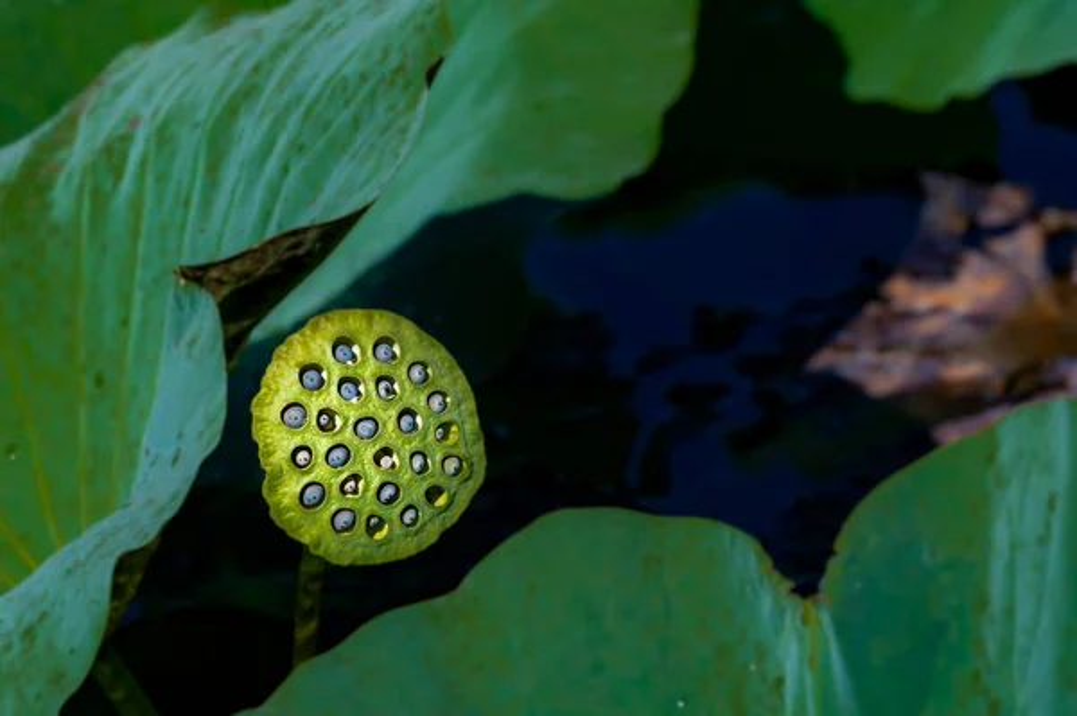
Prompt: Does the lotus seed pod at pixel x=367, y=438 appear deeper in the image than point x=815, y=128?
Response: no

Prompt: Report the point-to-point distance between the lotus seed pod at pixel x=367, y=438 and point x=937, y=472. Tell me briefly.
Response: 229 mm

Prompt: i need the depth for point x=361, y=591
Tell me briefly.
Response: 940 mm.

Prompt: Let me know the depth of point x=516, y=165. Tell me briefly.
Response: Roughly 924 mm.

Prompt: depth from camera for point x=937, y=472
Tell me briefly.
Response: About 697 mm from the camera.

